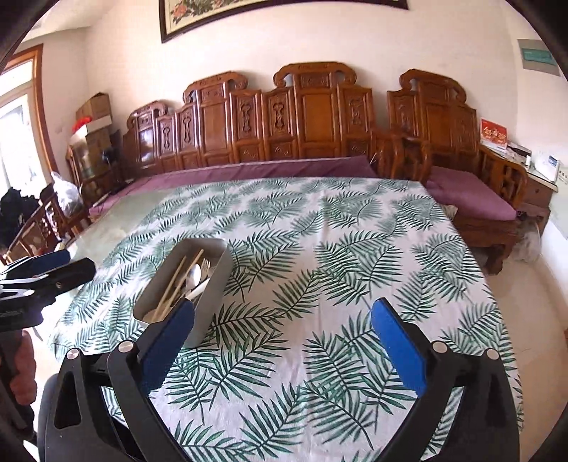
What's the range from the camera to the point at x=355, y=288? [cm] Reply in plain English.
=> From where the picture was taken, the point at x=355, y=288 is about 35.0 cm away.
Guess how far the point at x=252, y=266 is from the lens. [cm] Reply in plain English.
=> The depth at the point at x=252, y=266 is 42.2 cm.
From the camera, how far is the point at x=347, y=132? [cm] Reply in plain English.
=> In this image, the depth of the point at x=347, y=132 is roughly 118.7 cm.
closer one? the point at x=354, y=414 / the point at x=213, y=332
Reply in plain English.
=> Of the point at x=354, y=414 and the point at x=213, y=332, the camera is closer to the point at x=354, y=414.
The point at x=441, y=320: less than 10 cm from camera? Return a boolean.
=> false
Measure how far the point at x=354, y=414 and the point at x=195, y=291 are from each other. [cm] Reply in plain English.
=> The distance of the point at x=354, y=414 from the point at x=195, y=291 is about 30.2 cm.
